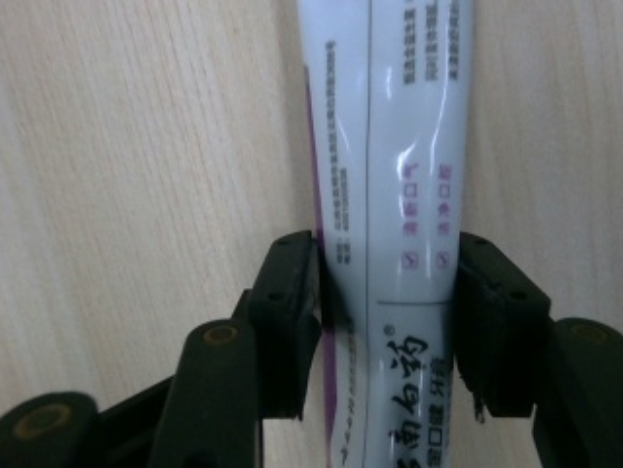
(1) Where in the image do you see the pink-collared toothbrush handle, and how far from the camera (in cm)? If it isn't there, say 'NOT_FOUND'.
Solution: NOT_FOUND
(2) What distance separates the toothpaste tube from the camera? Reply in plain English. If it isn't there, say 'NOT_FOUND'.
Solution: I'd estimate 7.4 centimeters.
